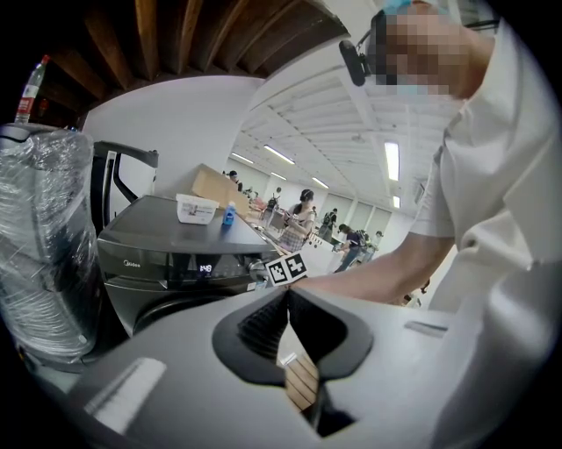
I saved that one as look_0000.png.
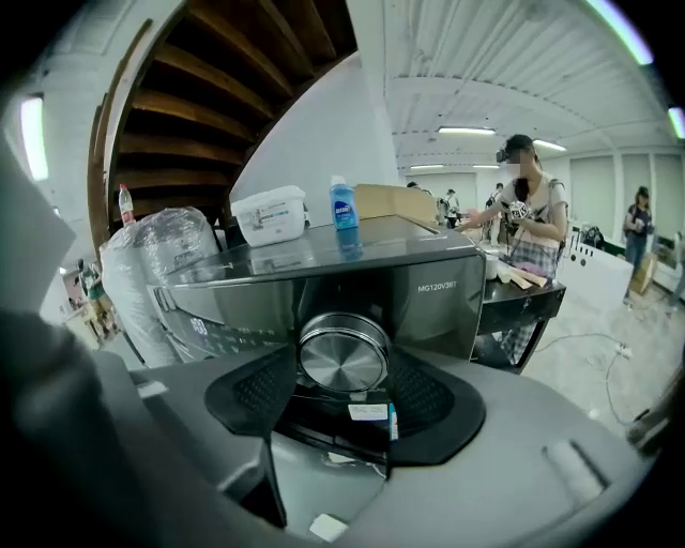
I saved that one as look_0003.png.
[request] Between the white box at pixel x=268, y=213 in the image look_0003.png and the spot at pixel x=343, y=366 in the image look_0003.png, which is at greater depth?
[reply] The white box at pixel x=268, y=213 in the image look_0003.png, by depth.
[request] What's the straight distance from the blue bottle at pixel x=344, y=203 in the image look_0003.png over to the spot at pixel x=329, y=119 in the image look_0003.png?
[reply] Around 5.0 ft.
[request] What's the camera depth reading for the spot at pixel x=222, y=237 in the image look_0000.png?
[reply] Roughly 1.6 ft from the viewpoint.
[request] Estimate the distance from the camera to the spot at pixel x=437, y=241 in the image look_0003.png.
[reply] 0.4 ft from the camera.
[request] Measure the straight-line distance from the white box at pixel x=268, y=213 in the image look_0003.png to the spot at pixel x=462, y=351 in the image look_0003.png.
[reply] That's roughly 1.2 ft.
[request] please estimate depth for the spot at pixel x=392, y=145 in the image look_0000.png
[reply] The depth is 4.0 ft.
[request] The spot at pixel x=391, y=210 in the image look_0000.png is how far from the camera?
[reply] Looks like 12.4 ft.
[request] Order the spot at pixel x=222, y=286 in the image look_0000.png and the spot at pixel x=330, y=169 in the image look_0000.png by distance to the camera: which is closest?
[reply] The spot at pixel x=222, y=286 in the image look_0000.png sits closer.
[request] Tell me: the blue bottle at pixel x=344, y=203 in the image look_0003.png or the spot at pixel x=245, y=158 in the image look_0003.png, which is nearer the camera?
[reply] The blue bottle at pixel x=344, y=203 in the image look_0003.png, by the look of it.
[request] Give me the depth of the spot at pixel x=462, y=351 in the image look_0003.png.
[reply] The camera is 0.3 ft from the spot at pixel x=462, y=351 in the image look_0003.png.
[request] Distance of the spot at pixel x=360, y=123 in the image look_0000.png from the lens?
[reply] I'd estimate 5.2 ft.
